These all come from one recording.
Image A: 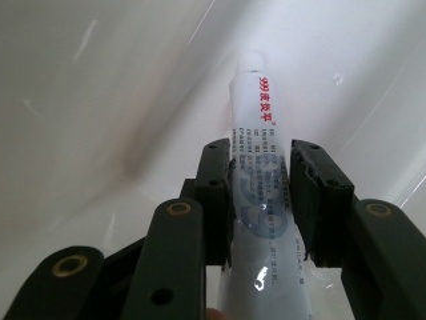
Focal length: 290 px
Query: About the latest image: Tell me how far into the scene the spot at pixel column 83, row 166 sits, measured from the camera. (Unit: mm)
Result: 164
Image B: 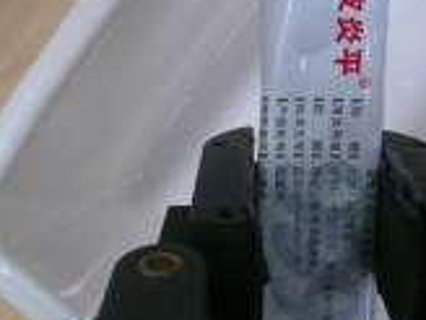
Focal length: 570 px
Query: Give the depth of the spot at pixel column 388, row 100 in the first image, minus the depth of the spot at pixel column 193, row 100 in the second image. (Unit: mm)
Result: -97
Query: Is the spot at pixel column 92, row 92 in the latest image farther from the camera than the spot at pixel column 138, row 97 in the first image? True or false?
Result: true
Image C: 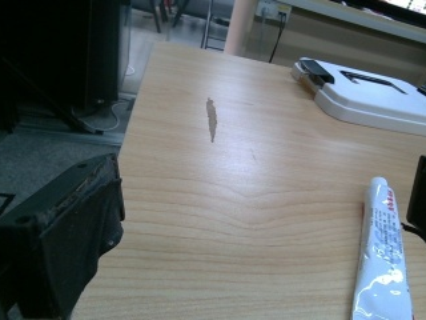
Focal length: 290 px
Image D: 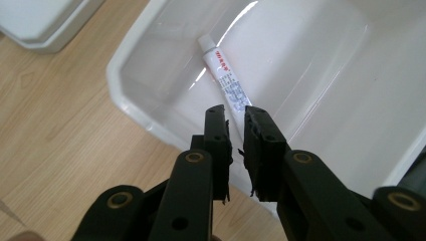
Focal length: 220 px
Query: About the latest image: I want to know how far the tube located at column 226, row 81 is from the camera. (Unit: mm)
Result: 230
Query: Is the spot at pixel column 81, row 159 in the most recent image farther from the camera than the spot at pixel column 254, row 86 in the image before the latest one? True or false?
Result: false
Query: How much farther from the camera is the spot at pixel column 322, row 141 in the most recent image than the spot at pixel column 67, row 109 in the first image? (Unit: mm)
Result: 68
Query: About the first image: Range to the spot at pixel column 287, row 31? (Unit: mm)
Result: 146
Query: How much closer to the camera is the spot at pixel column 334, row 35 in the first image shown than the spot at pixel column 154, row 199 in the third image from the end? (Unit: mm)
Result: 105
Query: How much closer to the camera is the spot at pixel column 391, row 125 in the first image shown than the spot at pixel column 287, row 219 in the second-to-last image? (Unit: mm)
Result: 35
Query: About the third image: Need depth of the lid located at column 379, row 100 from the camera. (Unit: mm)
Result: 378
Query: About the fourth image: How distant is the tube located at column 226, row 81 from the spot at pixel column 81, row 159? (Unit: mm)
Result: 183
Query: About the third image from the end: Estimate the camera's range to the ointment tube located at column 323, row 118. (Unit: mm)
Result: 93
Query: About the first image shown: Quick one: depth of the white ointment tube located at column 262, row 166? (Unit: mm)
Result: 102
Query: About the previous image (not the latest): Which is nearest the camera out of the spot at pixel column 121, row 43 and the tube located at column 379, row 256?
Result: tube located at column 379, row 256
